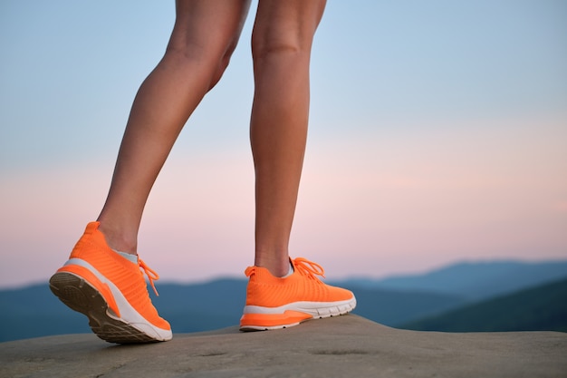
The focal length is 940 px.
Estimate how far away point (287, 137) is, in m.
1.720
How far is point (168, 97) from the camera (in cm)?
161.9
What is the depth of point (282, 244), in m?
1.777
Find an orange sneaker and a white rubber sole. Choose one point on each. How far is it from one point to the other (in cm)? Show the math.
Orange sneaker: at (110, 292), depth ≈ 151.9 cm
White rubber sole: at (101, 310), depth ≈ 151.7 cm
Offset across the image ≈ 3.2 cm
Depth offset = 151.9 − 151.7 = 0.2 cm
Total distance = √(offset across the image² + depth offset²) = √(3.2² + 0.2²) = 3.2 cm
